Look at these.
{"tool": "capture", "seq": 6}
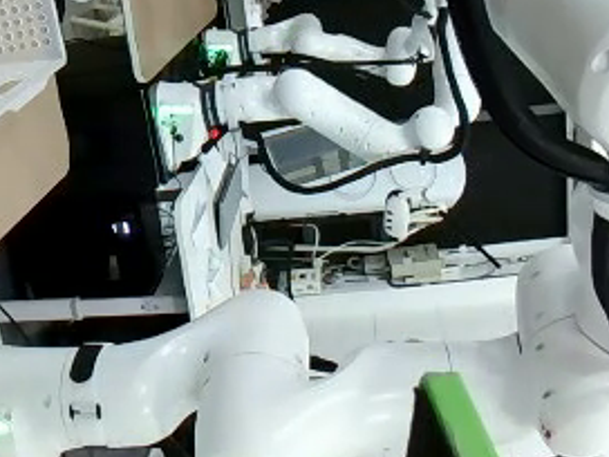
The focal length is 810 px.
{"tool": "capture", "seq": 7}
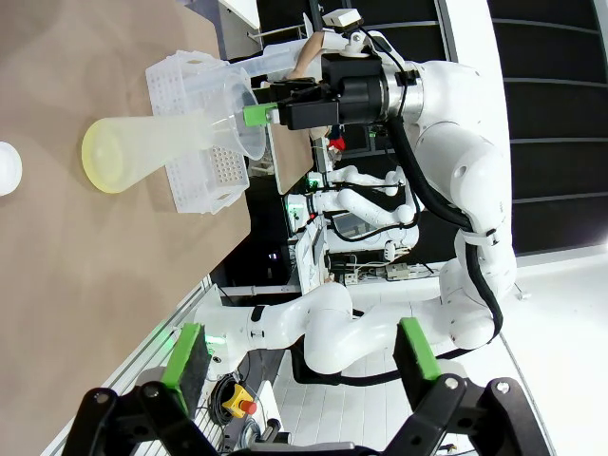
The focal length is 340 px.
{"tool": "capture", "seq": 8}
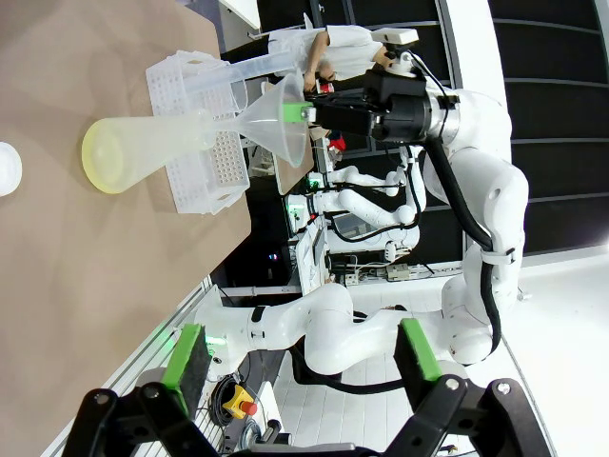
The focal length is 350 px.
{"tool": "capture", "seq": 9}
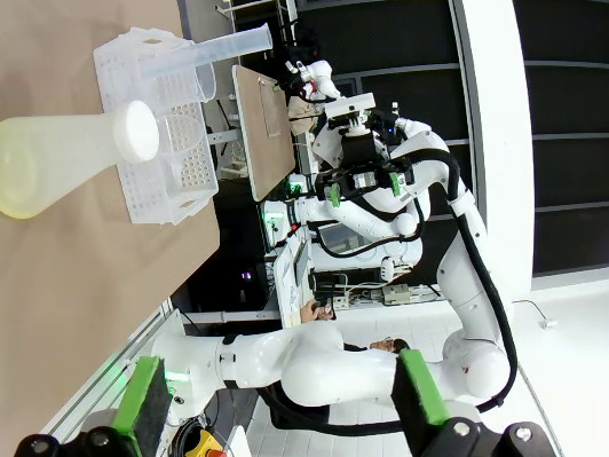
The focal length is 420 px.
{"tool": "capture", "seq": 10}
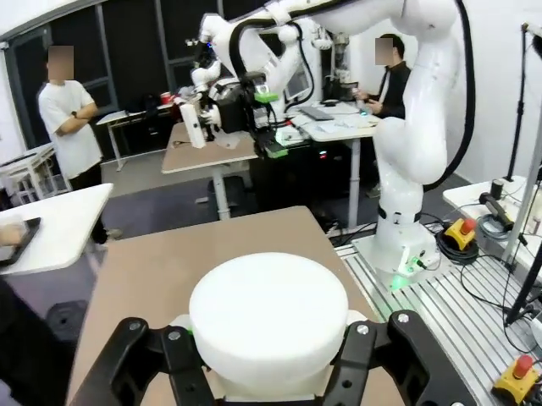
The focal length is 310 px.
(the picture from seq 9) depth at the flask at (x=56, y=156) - 0.3 meters
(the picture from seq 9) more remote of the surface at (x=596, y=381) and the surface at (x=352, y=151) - the surface at (x=596, y=381)
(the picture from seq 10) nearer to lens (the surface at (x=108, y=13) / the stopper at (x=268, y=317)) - the stopper at (x=268, y=317)
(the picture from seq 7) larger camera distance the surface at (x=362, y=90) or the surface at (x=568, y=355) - the surface at (x=568, y=355)
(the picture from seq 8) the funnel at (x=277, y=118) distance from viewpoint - 0.4 meters
